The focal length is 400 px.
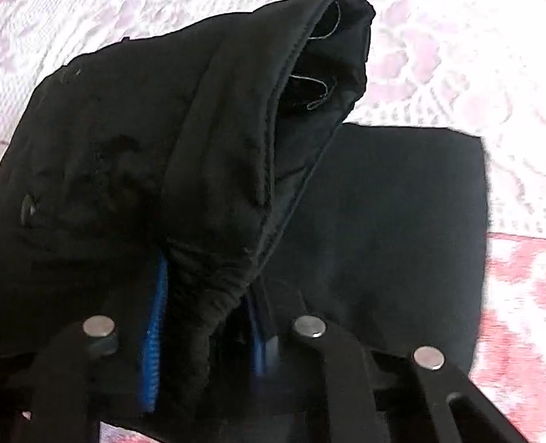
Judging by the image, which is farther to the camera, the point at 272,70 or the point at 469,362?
the point at 469,362

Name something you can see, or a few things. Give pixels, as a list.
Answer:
- pants [176, 173]

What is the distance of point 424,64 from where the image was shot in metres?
0.330

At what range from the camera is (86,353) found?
67 millimetres

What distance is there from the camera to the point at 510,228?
0.259 meters

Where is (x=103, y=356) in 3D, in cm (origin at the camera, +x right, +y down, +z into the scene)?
(-3.2, 2.8, 6.9)

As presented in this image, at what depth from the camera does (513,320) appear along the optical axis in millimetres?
233

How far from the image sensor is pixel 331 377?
7.0cm

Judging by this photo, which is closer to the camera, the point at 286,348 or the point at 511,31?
the point at 286,348

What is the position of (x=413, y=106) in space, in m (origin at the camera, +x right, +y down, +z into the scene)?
(0.124, -0.093, 0.314)

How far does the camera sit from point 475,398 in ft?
0.214

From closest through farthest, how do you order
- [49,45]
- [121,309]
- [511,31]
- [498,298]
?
1. [121,309]
2. [498,298]
3. [511,31]
4. [49,45]

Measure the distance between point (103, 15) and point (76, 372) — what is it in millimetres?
526

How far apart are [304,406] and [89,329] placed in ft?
0.148

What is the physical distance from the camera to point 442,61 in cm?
32.8

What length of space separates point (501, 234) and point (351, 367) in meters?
0.242

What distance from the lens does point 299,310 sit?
91 mm
